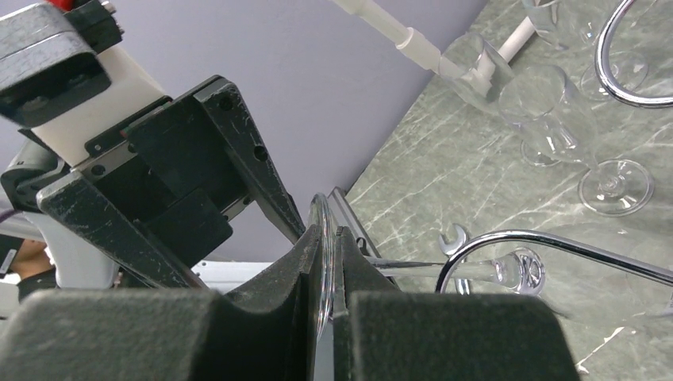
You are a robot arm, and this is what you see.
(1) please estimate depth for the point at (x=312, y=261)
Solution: approximately 10.0 centimeters
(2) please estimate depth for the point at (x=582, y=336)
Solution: approximately 36.0 centimeters
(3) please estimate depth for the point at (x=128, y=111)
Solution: approximately 17.2 centimeters
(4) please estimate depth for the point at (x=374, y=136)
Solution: approximately 77.3 centimeters
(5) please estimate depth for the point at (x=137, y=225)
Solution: approximately 17.2 centimeters
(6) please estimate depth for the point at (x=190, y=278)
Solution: approximately 18.1 centimeters
